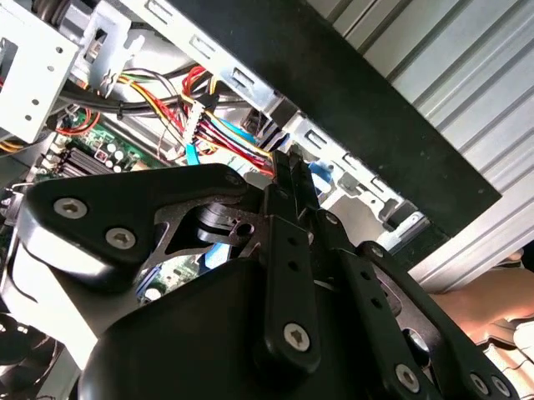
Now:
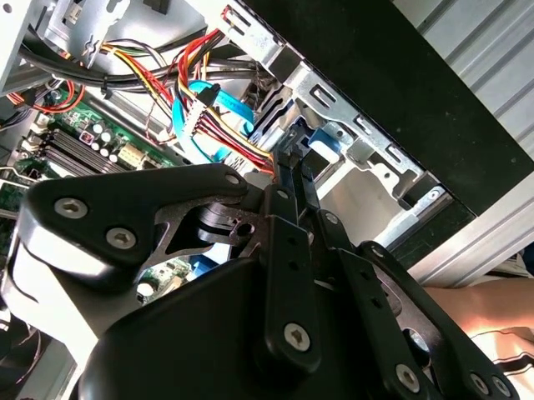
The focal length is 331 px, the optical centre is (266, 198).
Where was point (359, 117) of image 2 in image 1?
[347, 156]
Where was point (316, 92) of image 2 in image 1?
[310, 135]
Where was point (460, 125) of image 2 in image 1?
[434, 163]
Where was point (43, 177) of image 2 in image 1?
hidden
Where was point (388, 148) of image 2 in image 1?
[372, 181]
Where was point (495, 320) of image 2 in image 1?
[482, 323]
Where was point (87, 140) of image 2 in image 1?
[101, 158]
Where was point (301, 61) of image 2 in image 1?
[297, 111]
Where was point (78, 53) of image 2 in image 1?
[97, 84]
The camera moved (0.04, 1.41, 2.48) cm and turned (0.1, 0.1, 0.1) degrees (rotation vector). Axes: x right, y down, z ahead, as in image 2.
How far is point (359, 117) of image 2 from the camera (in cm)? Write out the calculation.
In image 1: (347, 156)
Lens distortion: small
Without the rotation = (347, 156) rotated by (-0.1, -0.1, -0.1) degrees = (346, 156)
Disparity in y = 156 - 117 = 39 px
Pixels from centre = 156 - 198 = -42 px
Depth = (focal length * move down - pixels from centre * move ahead) / disparity = (331 * 1.41 - (-42) * 2.48) / 39 = (466.71 - (-104.16)) / 39 = 570.87 / 39 = 14.6 cm
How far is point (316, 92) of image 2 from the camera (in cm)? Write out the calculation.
In image 1: (310, 135)
Lens distortion: small
Without the rotation = (310, 135) rotated by (-0.1, -0.1, -0.1) degrees = (309, 136)
Disparity in y = 136 - 92 = 44 px
Pixels from centre = 136 - 198 = -62 px
Depth = (focal length * move down - pixels from centre * move ahead) / disparity = (331 * 1.41 - (-62) * 2.48) / 44 = (466.71 - (-153.76)) / 44 = 620.47 / 44 = 14.1 cm
